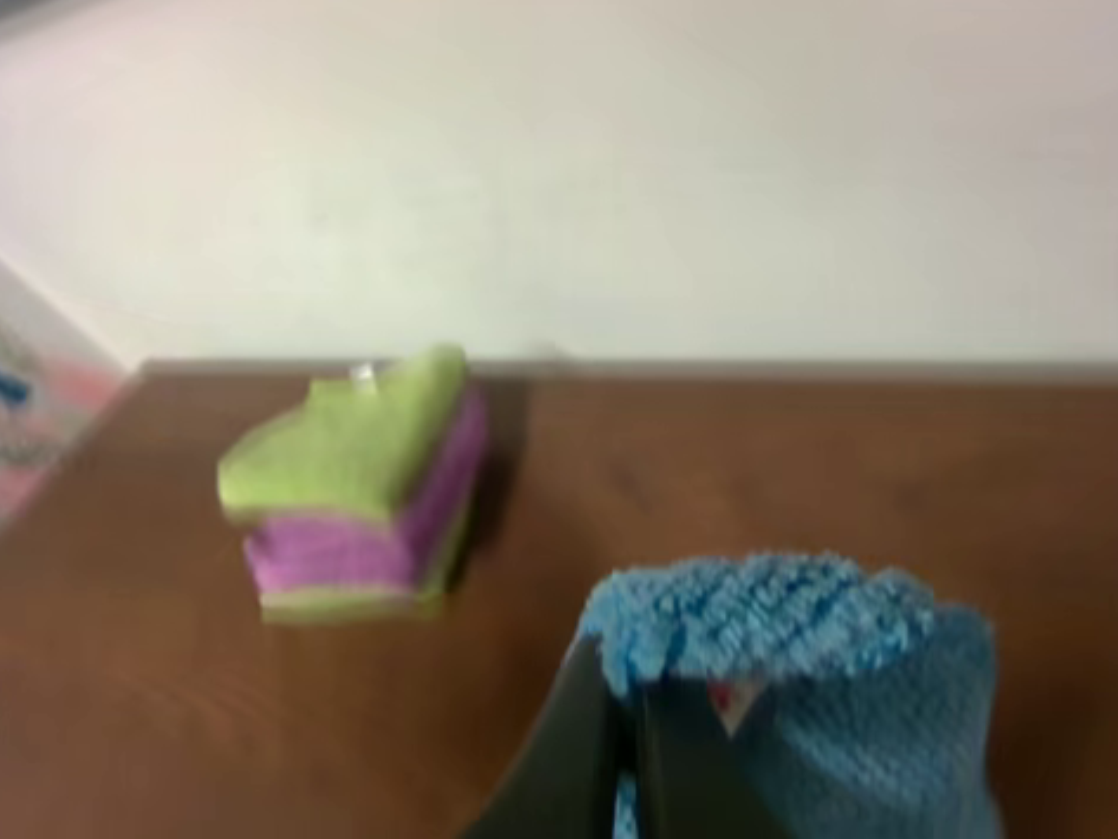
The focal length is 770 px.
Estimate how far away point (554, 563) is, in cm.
52.2
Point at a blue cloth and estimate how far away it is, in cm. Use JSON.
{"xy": [776, 622], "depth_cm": 8.6}
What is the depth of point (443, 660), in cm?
50.2
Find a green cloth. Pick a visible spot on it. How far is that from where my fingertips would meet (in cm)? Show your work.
Where the fingertips would meet: at (622, 691), depth ≈ 9.5 cm
Green cloth: at (334, 459), depth ≈ 52.5 cm
Forward = object depth - fingertip depth = 52.5 - 9.5 = 43.0 cm
Right of the fingertips ≈ -19.8 cm
Down from the fingertips ≈ -0.1 cm
Straight-line distance = √(forward² + right² + down²) = √(43.0² + (-19.8)² + (-0.1)²) = 47.3 cm
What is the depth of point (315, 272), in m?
0.733
